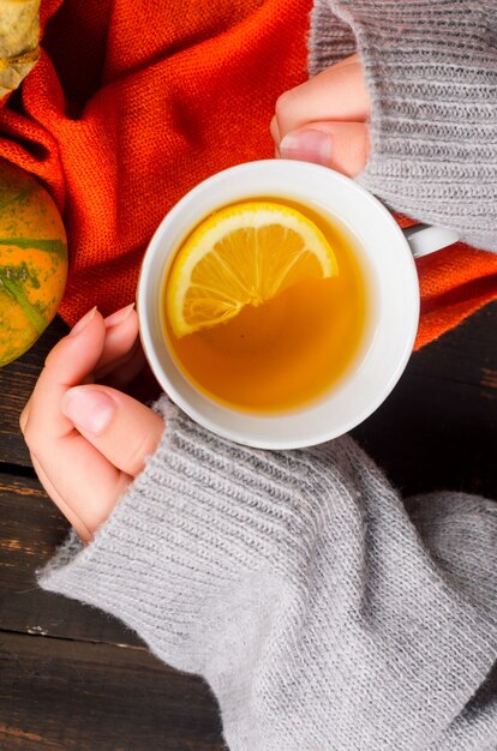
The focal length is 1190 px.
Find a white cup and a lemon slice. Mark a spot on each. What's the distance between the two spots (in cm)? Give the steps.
White cup: pixel (384, 284), depth ≈ 40.1 cm
Lemon slice: pixel (243, 263), depth ≈ 40.3 cm
Offset in the image plane ≈ 4.8 cm
Depth offset = 40.3 − 40.1 = 0.2 cm
Straight-line distance = √(offset in the image plane² + depth offset²) = √(4.8² + 0.2²) = 4.8 cm
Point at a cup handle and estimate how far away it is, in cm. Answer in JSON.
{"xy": [427, 239], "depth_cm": 38.9}
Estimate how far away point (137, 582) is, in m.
0.407
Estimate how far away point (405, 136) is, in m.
0.382
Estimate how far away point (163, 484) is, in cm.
39.1
